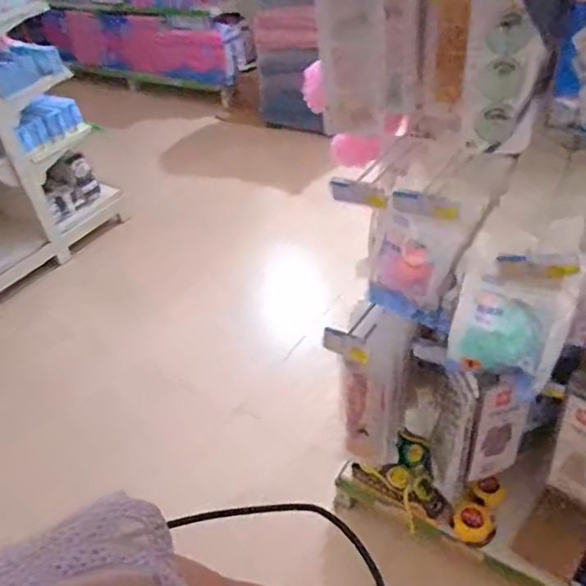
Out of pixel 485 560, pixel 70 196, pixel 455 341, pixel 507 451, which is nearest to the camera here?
pixel 455 341

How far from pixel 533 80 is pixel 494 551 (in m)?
0.982

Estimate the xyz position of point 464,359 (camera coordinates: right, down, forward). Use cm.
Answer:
(24.3, 9.4, 78.2)

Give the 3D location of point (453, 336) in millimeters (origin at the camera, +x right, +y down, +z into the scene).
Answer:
(225, 61, 775)

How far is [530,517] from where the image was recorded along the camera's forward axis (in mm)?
1196

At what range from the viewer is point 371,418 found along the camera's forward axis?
114.4cm

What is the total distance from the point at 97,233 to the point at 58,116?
504 mm

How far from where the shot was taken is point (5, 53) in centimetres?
191.4

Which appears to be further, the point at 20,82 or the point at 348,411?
the point at 20,82

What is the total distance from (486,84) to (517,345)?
1.141 ft

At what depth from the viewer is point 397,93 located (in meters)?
0.872

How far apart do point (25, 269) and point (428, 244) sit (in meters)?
1.964

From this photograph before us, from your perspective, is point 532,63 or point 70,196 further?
point 70,196

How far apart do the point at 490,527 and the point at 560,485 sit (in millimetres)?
233

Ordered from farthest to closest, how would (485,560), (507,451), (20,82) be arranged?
(20,82) > (485,560) > (507,451)

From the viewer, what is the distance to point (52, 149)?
2040 millimetres

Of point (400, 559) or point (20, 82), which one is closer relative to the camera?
point (400, 559)

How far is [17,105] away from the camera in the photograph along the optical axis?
6.547 ft

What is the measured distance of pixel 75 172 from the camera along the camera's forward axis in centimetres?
239.1

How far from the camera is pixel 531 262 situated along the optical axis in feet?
2.308

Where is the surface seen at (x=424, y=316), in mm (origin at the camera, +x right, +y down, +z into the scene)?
(219, 39, 922)

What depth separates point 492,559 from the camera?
1.198m

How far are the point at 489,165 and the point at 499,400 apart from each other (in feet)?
1.310
